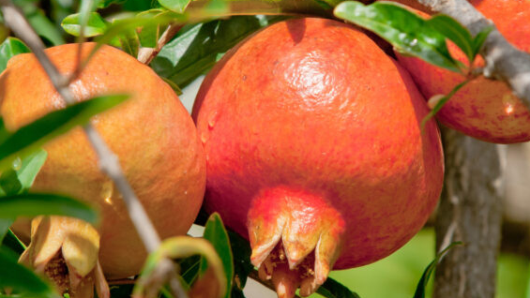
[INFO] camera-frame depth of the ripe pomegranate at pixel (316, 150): 39cm
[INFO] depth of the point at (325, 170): 39cm
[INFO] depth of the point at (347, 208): 40cm
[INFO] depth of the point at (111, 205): 38cm
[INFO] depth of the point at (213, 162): 41cm
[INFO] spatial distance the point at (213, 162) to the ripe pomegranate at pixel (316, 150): 4cm
